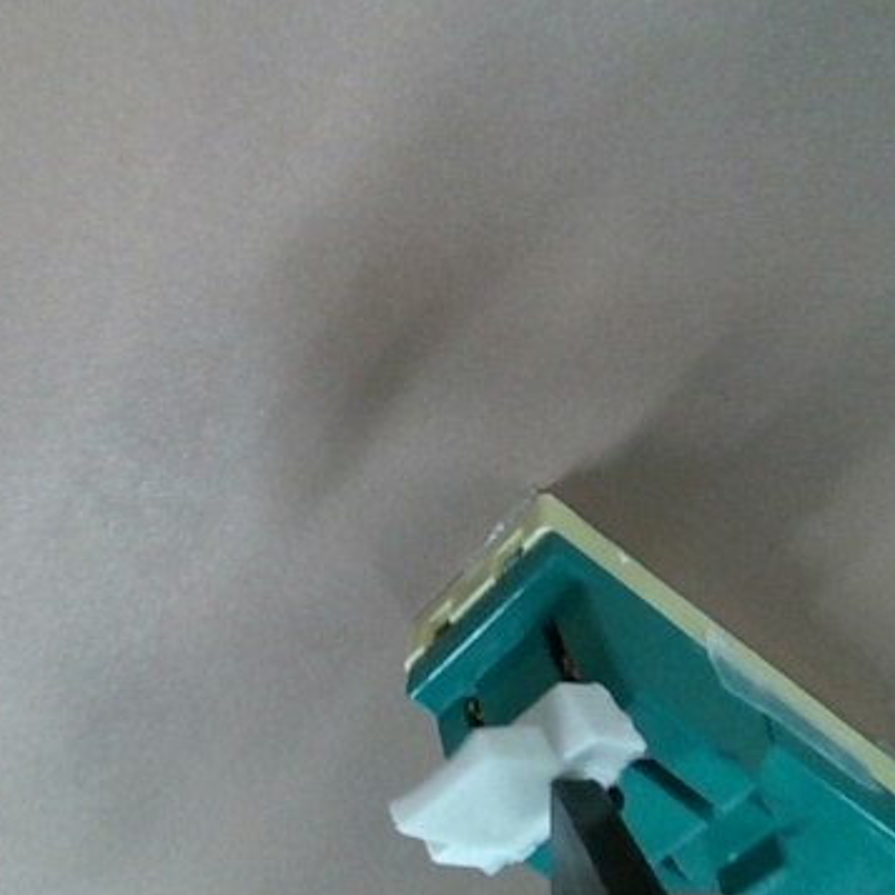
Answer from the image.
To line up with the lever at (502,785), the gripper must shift right.
